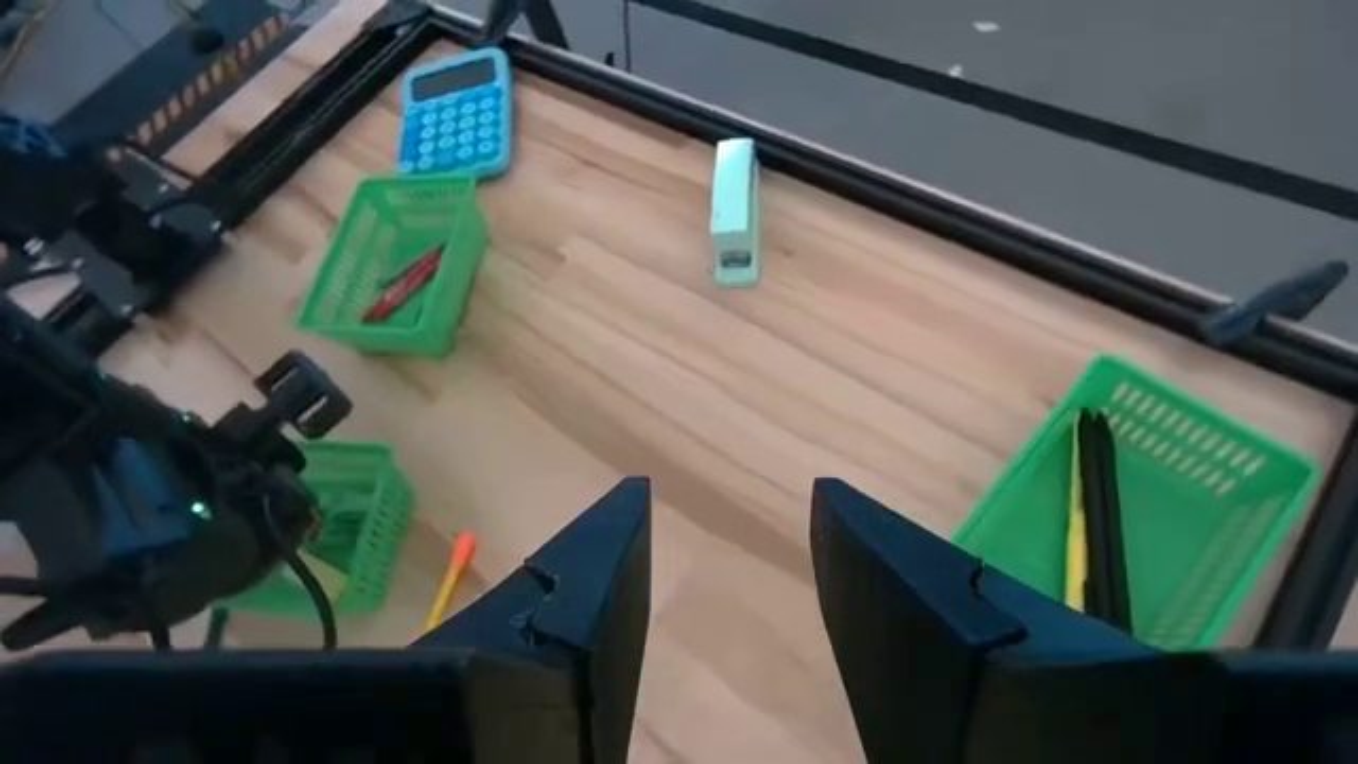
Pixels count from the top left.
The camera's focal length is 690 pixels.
true width of the pen bin at pixel x=412, y=213	12.3 cm
which farther the pen bin at pixel x=412, y=213 or the green bin at pixel x=351, y=476	the pen bin
